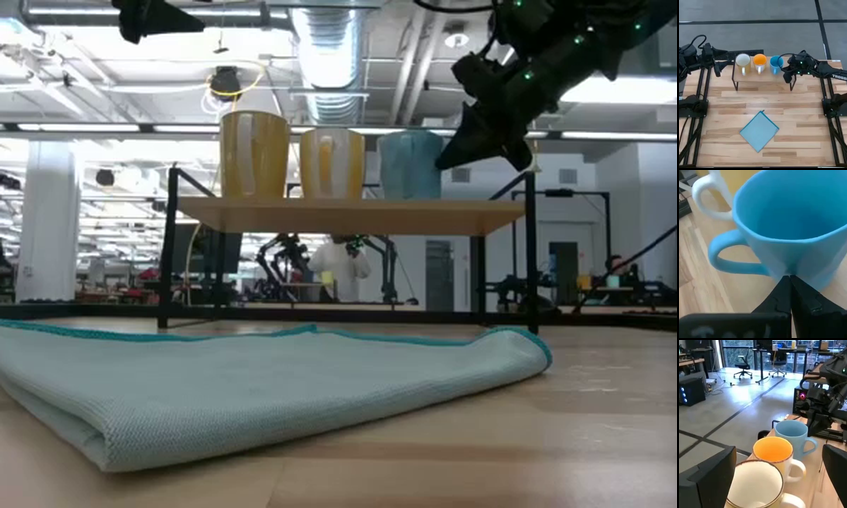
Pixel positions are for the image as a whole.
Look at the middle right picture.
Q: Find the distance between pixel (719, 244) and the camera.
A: roughly 11.4 centimetres
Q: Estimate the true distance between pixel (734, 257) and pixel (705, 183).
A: roughly 9.1 centimetres
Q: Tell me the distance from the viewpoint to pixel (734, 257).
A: roughly 20.2 centimetres
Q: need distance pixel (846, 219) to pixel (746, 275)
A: roughly 12.1 centimetres
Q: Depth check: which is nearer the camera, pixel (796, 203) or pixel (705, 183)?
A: pixel (796, 203)
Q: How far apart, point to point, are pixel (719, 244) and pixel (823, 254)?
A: roughly 7.3 centimetres
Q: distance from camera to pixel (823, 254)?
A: roughly 8.8 centimetres
